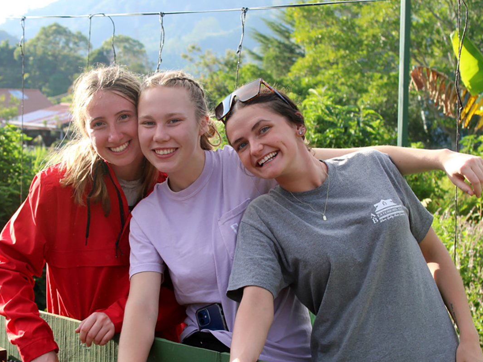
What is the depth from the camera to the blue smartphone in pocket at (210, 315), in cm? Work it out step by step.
Edges: (195, 317), (224, 317)
Real size across the line of sight ≈ 9.1 cm
Size in the image = 224 − 195 = 29 px
Focal length ≈ 620 px
Distance from the camera = focal length × real size / size in the image = 620 × 9.1 / 29 = 194.6 cm
